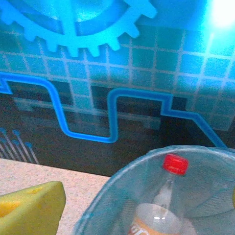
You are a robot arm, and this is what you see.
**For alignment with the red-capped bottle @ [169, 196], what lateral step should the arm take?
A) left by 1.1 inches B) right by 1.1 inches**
B

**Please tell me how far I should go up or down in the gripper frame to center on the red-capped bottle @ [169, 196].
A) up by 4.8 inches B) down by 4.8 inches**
B

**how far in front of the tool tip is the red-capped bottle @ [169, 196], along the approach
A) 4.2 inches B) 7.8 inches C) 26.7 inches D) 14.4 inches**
A

